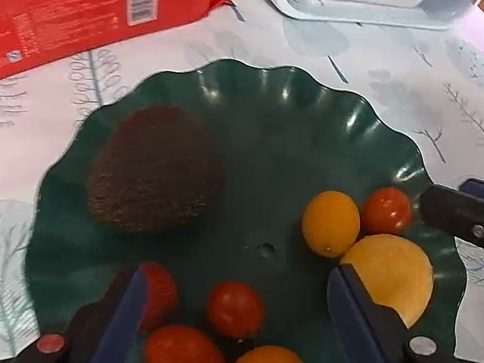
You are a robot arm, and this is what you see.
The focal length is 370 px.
Question: Quick check: width of the red fruit near (235, 310)?
Answer: 28 mm.

Question: Quick one: depth of the red fruit near (235, 310)?
Answer: 161 mm.

